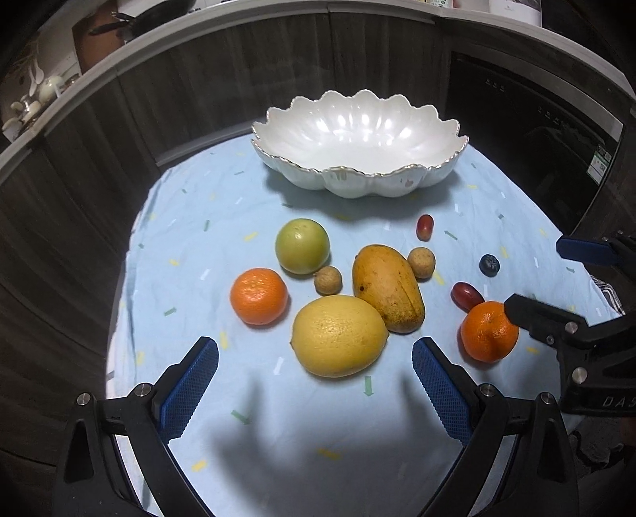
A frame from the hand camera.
Question: Find the true width of the green round fruit. Use cm. Return JSON.
Answer: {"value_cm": 4.5}

Question: What's the distance to the white scalloped bowl from the camera position? Use cm. Return JSON.
Answer: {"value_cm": 34.3}

Question: distance camera the pale blue cloth
Use cm. Return JSON.
Answer: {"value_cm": 13.2}

